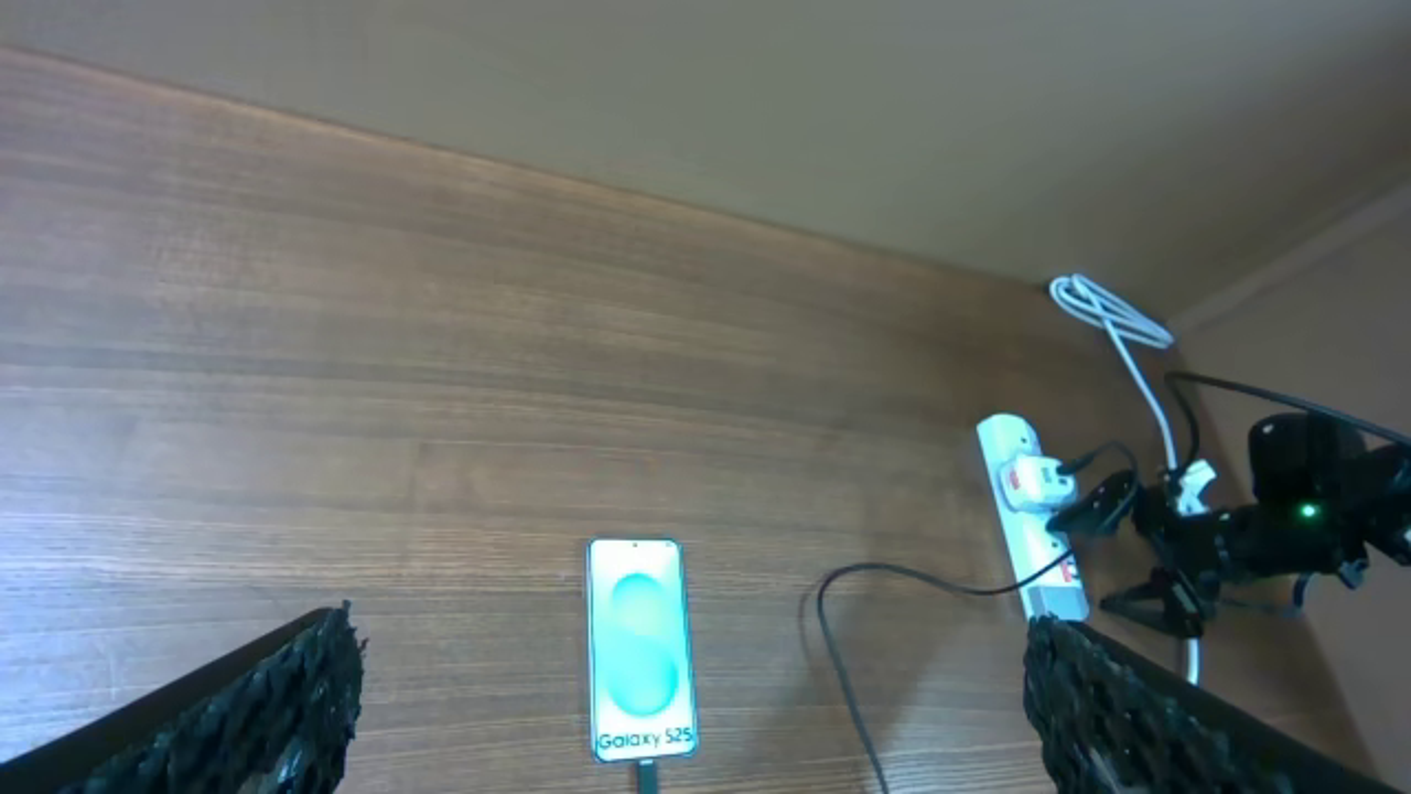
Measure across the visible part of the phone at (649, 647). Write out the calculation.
True size ≈ 6.9 cm
Edge pixels: (589, 650), (689, 646)
Size in pixels = √((689 - 589)² + (650 - 646)²) = 100 px
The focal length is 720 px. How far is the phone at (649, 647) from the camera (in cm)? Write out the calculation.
Depth = focal length · true size / size in pixels = 720 · 6.9 / 100 = 49.7 cm
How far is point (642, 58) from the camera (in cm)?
57.0
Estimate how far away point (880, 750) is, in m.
0.530
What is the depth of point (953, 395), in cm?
74.6
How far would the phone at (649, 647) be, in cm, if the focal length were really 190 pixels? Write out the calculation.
Depth = focal length · true size / size in pixels = 190 · 6.9 / 100 = 13.1 cm
